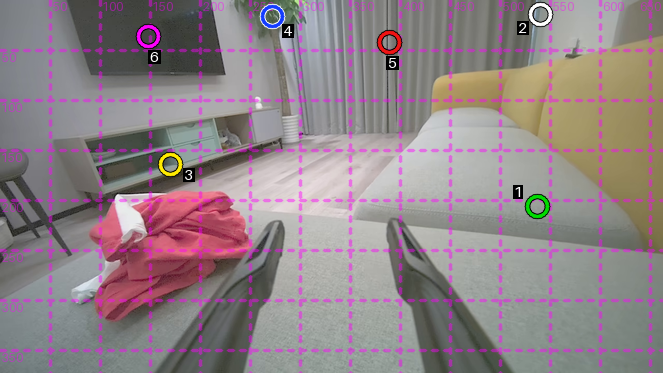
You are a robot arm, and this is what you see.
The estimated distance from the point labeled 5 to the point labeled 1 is 11.0 feet.
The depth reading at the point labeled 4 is 9.4 feet.
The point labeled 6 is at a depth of 6.2 feet.
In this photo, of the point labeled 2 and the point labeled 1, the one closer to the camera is the point labeled 1.
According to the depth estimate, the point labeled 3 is 6.6 feet from the camera.
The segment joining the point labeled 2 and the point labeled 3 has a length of 11.8 feet.
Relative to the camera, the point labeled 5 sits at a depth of 10.3 feet.
